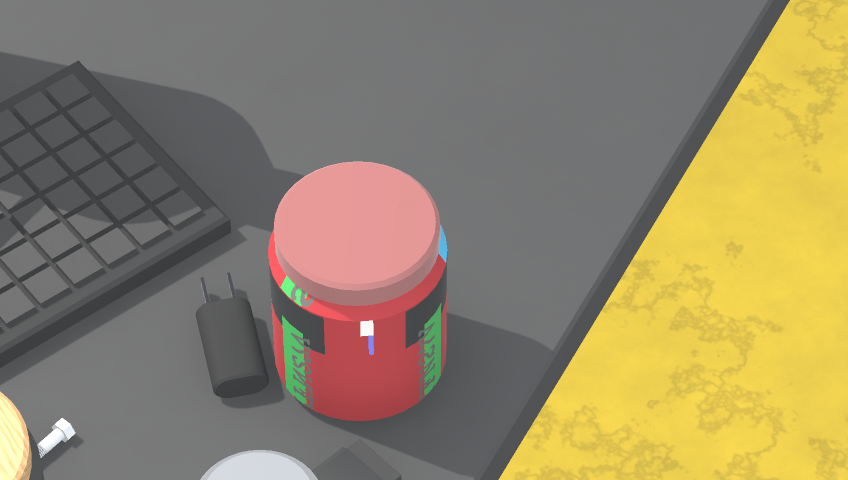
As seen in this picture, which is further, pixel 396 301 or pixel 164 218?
pixel 164 218

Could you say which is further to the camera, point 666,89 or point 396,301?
point 666,89

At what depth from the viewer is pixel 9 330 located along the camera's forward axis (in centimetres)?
142.7

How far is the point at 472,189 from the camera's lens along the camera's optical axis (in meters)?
1.499

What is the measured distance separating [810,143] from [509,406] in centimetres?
118.1

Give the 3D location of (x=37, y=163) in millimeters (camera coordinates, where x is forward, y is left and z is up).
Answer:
(1487, 187, 37)

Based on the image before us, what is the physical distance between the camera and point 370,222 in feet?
4.448

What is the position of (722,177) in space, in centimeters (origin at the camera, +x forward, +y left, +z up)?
(253.0, -24.6, 5.1)

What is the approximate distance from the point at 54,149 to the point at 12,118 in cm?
2.9

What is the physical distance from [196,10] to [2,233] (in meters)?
0.182

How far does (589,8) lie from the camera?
1575mm

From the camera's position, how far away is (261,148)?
1.515 meters

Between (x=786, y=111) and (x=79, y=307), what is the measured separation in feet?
4.055

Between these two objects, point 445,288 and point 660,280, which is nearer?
point 445,288

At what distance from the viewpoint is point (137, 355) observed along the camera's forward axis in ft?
4.710

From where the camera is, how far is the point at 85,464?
1.397m

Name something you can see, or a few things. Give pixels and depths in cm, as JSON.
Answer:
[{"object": "charger", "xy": [231, 345], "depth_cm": 141.9}]

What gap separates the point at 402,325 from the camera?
4.453 feet
